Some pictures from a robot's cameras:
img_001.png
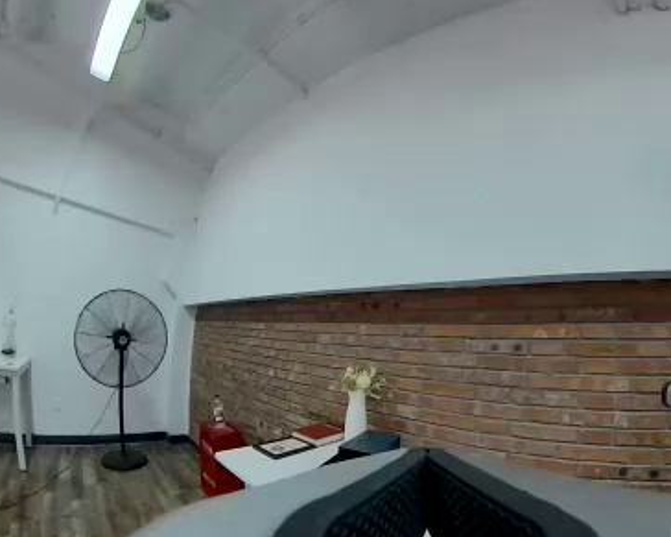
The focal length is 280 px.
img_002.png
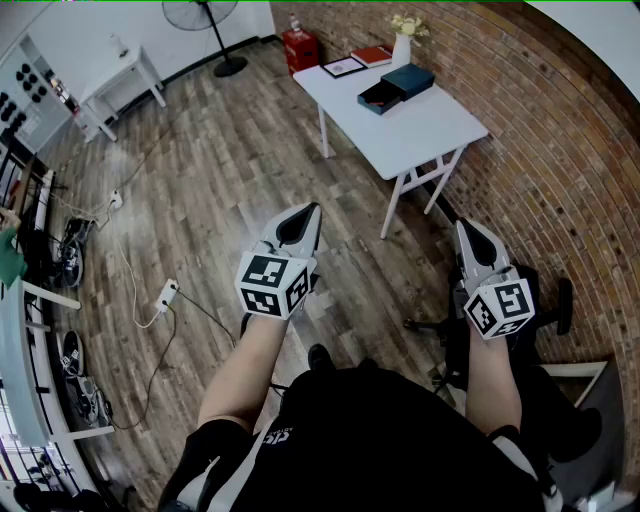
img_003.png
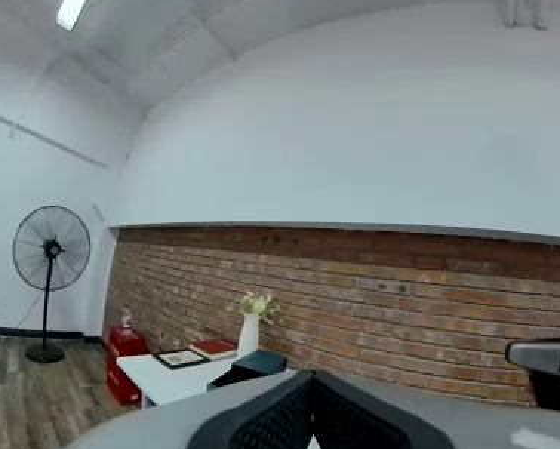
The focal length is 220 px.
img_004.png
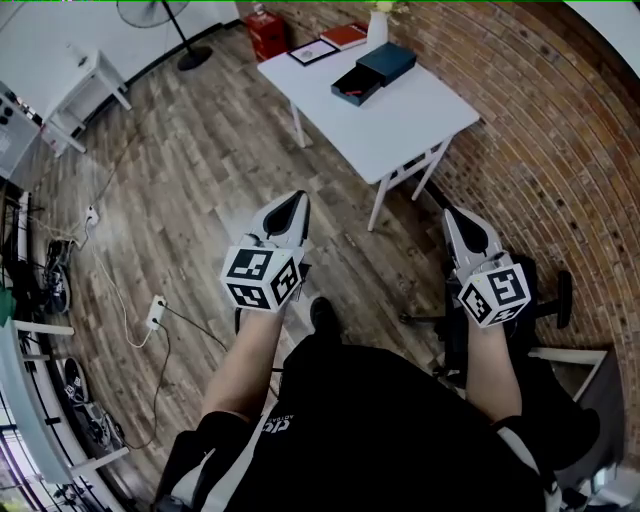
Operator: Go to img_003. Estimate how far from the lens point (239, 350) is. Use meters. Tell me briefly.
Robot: Somewhere near 0.92m.
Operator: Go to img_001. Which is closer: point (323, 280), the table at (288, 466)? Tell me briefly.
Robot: the table at (288, 466)
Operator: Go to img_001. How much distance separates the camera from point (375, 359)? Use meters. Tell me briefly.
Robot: That's 1.22m.
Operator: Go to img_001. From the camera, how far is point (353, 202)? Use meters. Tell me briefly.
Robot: Depth: 1.41m.
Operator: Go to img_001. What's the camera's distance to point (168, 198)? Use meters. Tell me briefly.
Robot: Approximately 3.04m.
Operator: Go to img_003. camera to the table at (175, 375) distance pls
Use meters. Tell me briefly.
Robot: Estimated at 0.66m.
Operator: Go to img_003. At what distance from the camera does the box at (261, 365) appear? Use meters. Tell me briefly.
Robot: The depth is 0.76m.
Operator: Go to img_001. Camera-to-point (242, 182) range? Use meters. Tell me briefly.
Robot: That's 2.57m.
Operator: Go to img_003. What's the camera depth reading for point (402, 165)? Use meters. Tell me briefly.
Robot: Roughly 0.82m.
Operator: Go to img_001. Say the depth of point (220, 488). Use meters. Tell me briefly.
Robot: Depth: 1.56m.
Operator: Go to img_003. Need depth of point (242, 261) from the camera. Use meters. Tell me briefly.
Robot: 1.28m, roughly.
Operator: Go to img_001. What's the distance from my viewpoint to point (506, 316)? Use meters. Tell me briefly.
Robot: It's 0.86m away.
